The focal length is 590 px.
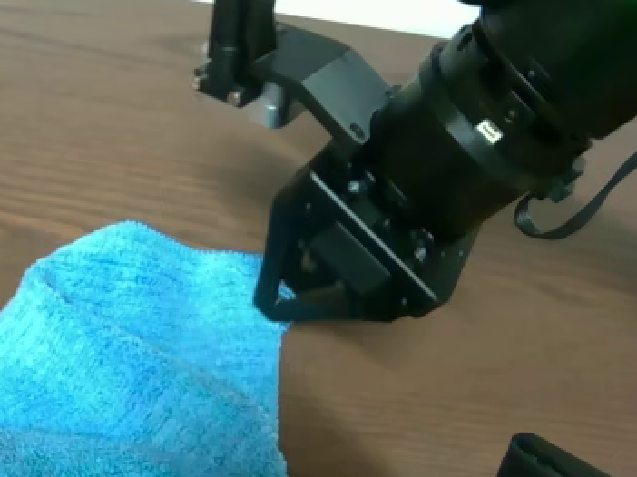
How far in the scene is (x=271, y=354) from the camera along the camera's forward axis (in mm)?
269

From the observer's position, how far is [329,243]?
22.2 cm

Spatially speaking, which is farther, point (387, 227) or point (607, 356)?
point (607, 356)

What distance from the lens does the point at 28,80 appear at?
1.318ft

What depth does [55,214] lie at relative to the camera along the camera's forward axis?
1.017 feet

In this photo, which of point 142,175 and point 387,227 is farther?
point 142,175

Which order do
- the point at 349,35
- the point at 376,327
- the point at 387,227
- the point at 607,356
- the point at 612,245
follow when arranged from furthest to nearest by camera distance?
the point at 349,35 > the point at 612,245 > the point at 607,356 > the point at 376,327 > the point at 387,227

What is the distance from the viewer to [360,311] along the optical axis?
0.238 meters

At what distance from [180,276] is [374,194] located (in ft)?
0.364

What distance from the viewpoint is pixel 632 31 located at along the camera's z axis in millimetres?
177

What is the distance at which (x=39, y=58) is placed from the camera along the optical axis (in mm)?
426

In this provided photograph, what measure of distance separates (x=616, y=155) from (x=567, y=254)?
158 mm

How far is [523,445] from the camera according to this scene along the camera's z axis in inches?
3.70

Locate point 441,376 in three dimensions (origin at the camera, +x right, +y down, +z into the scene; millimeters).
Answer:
(58, 67, 298)

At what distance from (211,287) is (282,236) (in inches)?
2.29

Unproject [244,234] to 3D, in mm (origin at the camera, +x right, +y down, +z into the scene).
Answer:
(-44, -2, 336)

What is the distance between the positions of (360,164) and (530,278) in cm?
19.2

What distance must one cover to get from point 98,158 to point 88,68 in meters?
0.118

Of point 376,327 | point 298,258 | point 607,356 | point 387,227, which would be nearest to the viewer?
point 387,227

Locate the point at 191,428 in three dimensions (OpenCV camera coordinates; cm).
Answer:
(-4.9, 7.3, 22.0)

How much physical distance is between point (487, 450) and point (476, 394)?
0.029 m

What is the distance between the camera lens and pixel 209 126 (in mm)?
411
